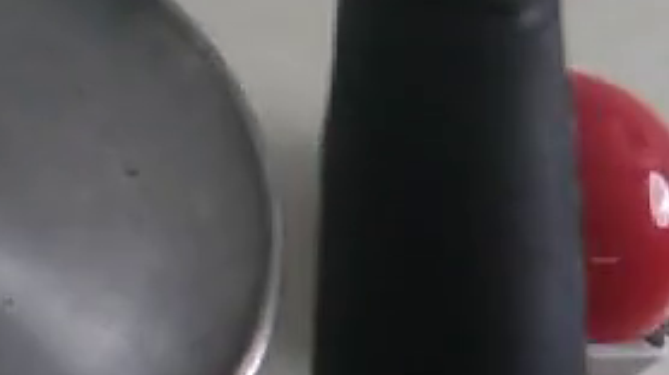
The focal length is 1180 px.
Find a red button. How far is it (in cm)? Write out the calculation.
Position in the image: (638, 181)
Opposite edges: (633, 98), (648, 333)
Span in pixels = √((648 − 633)² + (333 − 98)²) = 235 px
Actual span ≈ 6.9 cm
Depth = focal length × actual span ÷ span in pixels = 1180 × 6.9 ÷ 235 = 34.6 cm
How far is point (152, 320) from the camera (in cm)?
31.8
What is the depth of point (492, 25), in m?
0.081
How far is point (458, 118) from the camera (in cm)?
7.9
